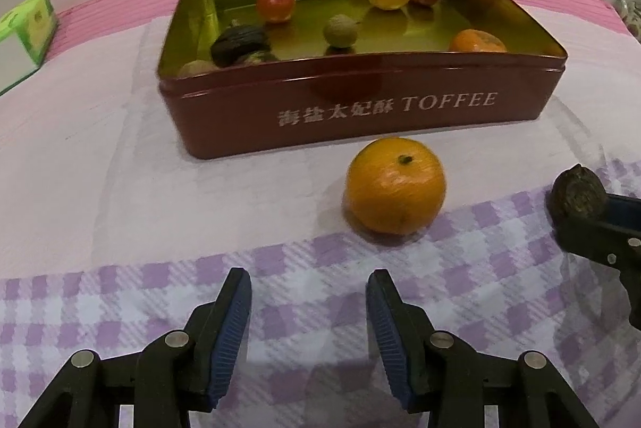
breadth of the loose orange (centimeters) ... 4.0
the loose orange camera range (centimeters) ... 11.7
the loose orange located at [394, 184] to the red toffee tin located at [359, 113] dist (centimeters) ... 5.2
